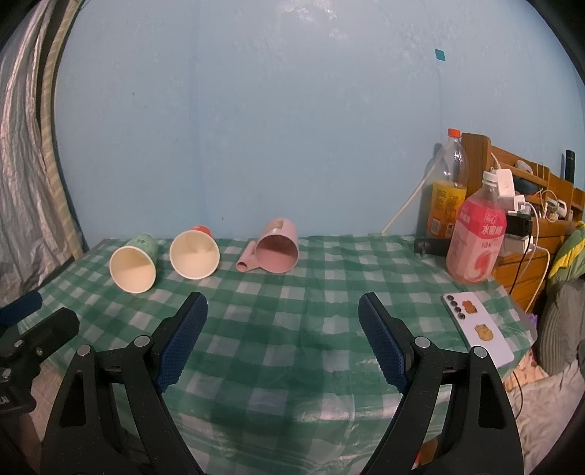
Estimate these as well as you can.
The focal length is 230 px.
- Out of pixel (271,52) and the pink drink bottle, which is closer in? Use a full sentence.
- Of the two, pixel (271,52) and the pink drink bottle, the one nearest the camera is the pink drink bottle.
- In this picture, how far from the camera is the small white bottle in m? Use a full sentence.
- I can't spot any small white bottle.
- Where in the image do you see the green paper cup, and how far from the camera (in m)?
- (135,263), 0.353 meters
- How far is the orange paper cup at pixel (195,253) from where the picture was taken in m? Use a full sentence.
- Relative to the camera, the orange paper cup at pixel (195,253) sits at a depth of 0.396 meters.
